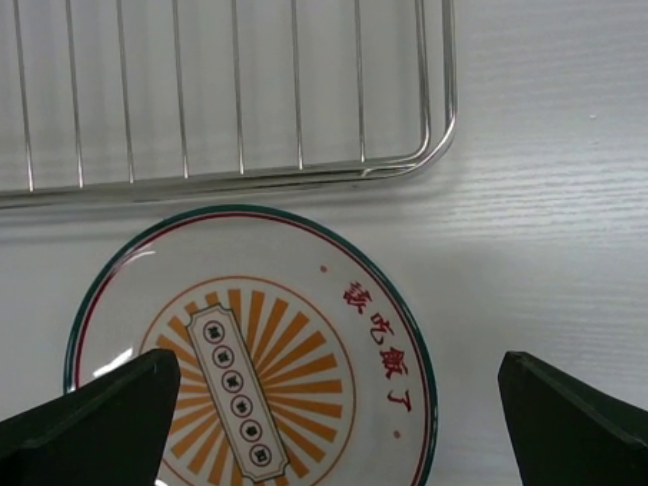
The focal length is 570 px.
Estimate depth: the sunburst plate at (251, 396).
About 29.2 cm
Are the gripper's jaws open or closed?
The gripper's jaws are open, with a wide gap between them.
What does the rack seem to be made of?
Shiny metal wire
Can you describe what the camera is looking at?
The camera looks at a pale surface holding a round plate and, at the top left, part of a silvery wire rack. The plate is white with a green and red rim, an orange sunburst design and red Chinese characters. Two dark gripper fingers reach in from the bottom corners.
How far away from the viewer does pixel (303, 392) sit?
About 28.5 cm
how far is pixel (241, 448) from the sunburst plate at (251, 396) in real life
About 2.9 cm
